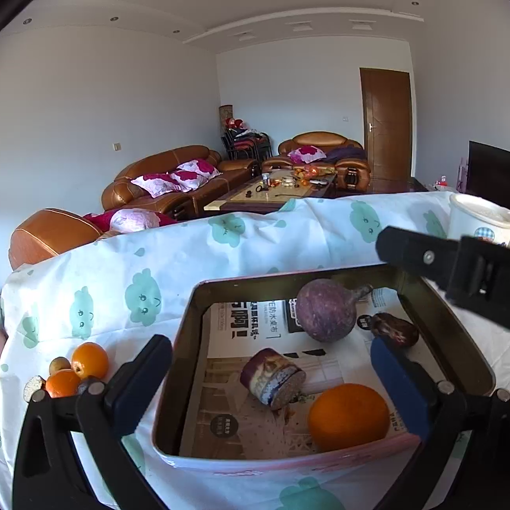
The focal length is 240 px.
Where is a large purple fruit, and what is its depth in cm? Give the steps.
Location: (326, 307)
Edges: (296, 306), (356, 315)
Size in pixels = √((356 − 296)² + (315 − 306)²) = 61 px
True size ≈ 4.7 cm
Depth = focal length × true size / size in pixels = 240 × 4.7 / 61 = 18.5 cm
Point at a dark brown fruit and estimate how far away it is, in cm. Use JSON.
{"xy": [405, 333], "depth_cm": 16.1}
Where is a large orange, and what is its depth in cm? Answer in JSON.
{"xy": [350, 415], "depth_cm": 10.6}
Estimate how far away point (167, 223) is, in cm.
134.3
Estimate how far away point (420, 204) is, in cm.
31.1
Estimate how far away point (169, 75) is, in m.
2.441
